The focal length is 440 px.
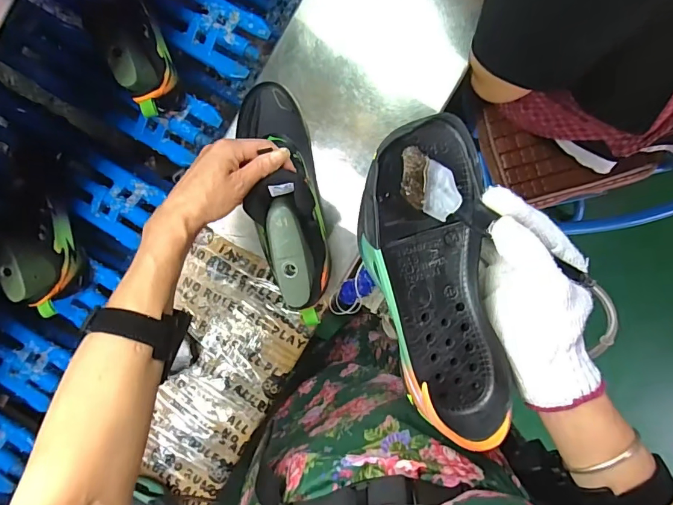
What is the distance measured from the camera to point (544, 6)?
17.50 inches

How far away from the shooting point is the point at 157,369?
1.128ft

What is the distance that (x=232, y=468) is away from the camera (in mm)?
595

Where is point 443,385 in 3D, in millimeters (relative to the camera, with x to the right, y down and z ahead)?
(84, 105, 341)

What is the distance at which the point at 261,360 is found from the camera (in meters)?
0.59

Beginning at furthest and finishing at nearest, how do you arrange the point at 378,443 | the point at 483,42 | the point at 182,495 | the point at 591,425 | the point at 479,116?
the point at 479,116 → the point at 182,495 → the point at 483,42 → the point at 378,443 → the point at 591,425

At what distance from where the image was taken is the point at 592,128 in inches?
24.03

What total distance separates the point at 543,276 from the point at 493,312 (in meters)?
0.06

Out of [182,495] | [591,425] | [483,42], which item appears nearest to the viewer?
[591,425]

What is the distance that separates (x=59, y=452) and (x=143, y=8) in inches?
21.01

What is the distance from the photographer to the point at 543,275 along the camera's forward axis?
30.7 centimetres

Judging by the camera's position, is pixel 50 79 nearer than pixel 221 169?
No

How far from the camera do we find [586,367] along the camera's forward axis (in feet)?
1.04

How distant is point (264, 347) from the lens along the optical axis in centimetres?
59.0

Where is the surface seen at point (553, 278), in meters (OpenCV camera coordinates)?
(0.152, 0.018, 0.306)

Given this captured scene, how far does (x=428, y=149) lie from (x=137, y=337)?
0.865 ft

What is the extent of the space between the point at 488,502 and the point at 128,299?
0.928 ft

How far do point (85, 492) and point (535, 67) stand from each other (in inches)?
23.83

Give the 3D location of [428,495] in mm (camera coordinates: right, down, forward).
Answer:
(69, 182, 325)

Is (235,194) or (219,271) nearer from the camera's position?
(235,194)

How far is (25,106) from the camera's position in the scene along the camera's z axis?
25.09 inches

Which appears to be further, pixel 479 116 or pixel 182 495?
pixel 479 116

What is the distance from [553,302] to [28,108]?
73.6cm
